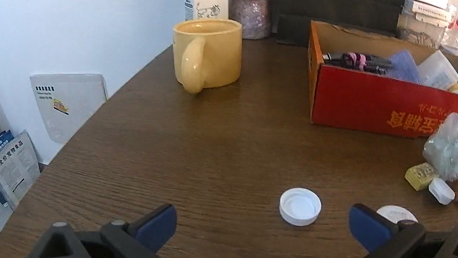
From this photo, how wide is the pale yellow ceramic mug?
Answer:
9.1 centimetres
